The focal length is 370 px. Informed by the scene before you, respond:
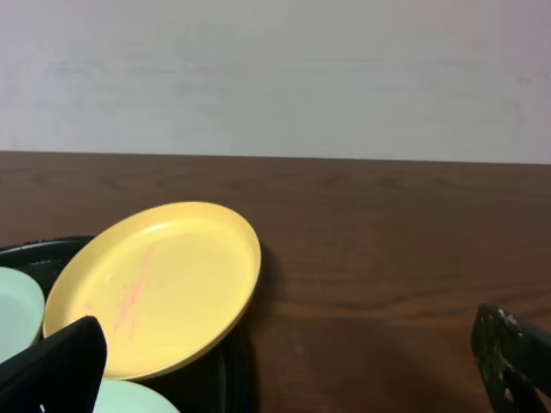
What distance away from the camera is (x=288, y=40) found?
53.6cm

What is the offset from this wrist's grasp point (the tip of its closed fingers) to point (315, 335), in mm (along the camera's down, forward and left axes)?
(72, 212, -32)

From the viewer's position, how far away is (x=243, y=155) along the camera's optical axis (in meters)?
0.63

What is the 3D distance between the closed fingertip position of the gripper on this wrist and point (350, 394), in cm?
20.1

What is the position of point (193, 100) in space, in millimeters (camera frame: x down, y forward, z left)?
(-169, 593, 131)

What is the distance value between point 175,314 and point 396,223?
0.919 ft

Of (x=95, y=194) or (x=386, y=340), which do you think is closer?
(x=386, y=340)

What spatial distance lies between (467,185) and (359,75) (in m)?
0.23

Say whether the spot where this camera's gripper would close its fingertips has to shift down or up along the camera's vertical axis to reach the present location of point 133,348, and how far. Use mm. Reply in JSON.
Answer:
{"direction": "down", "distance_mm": 76}

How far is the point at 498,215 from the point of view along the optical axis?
467mm

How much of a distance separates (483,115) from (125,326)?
1.858 feet

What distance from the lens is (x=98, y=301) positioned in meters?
0.33

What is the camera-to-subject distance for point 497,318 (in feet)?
0.28

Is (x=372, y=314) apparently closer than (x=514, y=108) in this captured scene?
Yes

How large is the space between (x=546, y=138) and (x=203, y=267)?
0.56 metres

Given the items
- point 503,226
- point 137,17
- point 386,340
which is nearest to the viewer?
point 386,340

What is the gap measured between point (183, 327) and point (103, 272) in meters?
0.10

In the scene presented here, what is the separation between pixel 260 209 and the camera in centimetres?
48.3

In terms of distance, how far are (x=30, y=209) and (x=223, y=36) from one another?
0.36 meters

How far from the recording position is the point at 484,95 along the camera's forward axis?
0.55 metres

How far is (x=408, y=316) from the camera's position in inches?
12.76

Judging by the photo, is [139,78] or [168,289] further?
[139,78]

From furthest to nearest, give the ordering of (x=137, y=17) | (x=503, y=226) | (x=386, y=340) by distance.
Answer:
(x=137, y=17)
(x=503, y=226)
(x=386, y=340)

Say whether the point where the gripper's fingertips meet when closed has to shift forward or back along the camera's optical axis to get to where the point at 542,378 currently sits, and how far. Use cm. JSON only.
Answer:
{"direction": "back", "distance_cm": 2.4}

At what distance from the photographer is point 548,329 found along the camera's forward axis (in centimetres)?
30.9

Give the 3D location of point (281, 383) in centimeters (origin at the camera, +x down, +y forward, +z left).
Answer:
(12.9, 27.0, -0.5)

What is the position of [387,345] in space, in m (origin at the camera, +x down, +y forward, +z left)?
(0.112, 0.297, -0.090)
